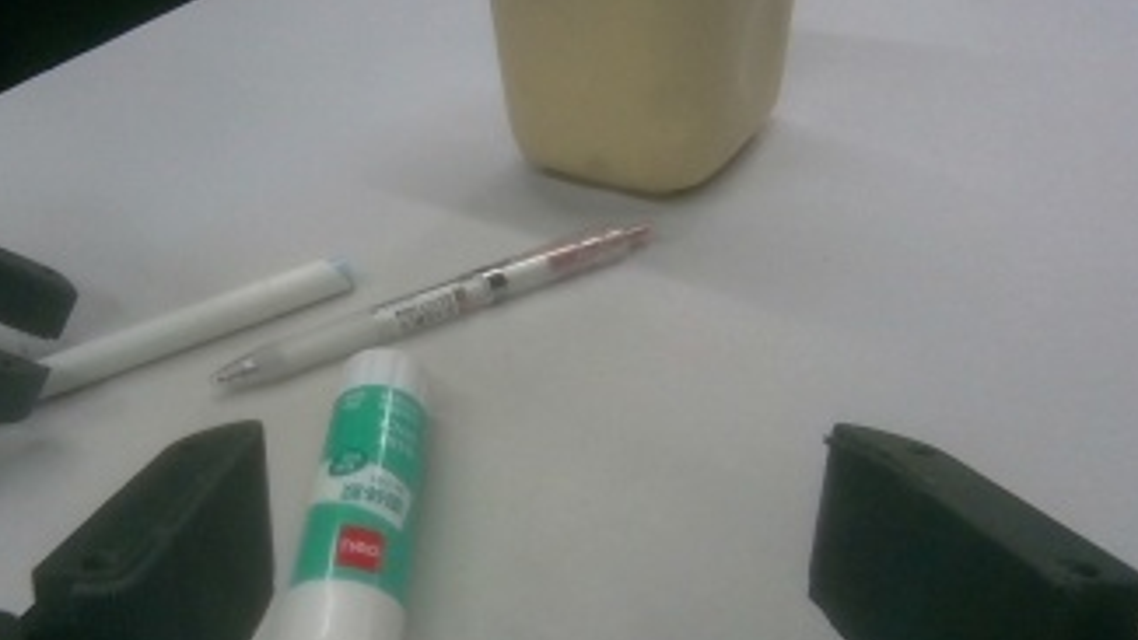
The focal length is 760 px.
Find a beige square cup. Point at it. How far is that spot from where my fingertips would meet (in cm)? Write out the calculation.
Where the fingertips would meet: pixel (531, 471), depth ≈ 11.2 cm
Beige square cup: pixel (642, 82), depth ≈ 23.4 cm
Ahead = object depth - fingertip depth = 23.4 - 11.2 = 12.2 cm
Right of the fingertips ≈ 4.4 cm
Down from the fingertips ≈ -11.1 cm
Straight-line distance = sqrt(ahead^2 + right^2 + down^2) = sqrt(12.2^2 + 4.4^2 + (-11.1)^2) = 17.1 cm
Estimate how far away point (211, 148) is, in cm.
35.8
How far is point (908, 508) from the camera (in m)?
0.08
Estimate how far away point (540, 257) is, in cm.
24.2
